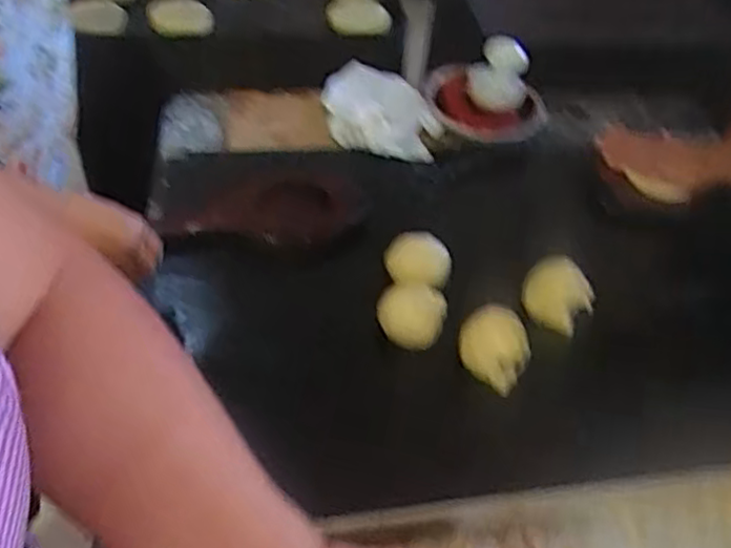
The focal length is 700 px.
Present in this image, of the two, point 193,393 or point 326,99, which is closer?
point 193,393

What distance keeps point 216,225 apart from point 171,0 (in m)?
0.493

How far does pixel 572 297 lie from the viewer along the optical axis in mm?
830

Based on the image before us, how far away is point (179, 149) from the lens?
107.4 cm

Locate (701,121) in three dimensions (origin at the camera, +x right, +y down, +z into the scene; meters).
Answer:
(0.574, -0.262, 1.221)

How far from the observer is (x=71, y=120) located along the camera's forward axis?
0.852 metres

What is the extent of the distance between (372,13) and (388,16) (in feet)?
0.119

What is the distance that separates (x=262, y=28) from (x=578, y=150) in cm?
54.9

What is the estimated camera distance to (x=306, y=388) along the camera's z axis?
3.026 feet

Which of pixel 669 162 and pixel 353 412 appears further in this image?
pixel 669 162

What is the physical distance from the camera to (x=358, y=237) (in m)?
0.943

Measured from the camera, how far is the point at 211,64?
118.8 centimetres

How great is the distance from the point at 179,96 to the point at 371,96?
0.316 m

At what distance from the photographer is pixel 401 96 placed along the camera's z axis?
1.115 metres

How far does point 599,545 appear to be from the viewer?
0.669 metres

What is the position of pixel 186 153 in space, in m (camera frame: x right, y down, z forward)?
(-0.272, -0.182, 1.050)

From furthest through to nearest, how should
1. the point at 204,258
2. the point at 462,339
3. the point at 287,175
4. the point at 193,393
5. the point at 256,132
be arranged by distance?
the point at 256,132, the point at 287,175, the point at 204,258, the point at 462,339, the point at 193,393

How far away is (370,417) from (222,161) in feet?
1.412

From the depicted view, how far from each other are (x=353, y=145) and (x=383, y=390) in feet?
1.252

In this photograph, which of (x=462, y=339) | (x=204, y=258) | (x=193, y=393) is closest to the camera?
(x=193, y=393)

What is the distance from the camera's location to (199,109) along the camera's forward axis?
44.71 inches

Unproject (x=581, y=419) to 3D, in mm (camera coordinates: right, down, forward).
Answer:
(295, 199, 969)

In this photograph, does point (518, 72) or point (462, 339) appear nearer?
point (462, 339)
